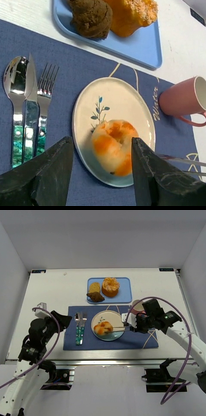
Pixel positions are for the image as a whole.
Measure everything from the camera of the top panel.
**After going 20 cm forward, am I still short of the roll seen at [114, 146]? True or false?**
false

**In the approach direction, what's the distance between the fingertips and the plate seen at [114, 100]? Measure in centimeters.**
The plate seen at [114, 100]: 22.7 cm.

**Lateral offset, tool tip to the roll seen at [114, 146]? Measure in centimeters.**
Around 1.2 cm to the right.

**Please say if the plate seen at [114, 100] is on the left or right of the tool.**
Right, no doubt.

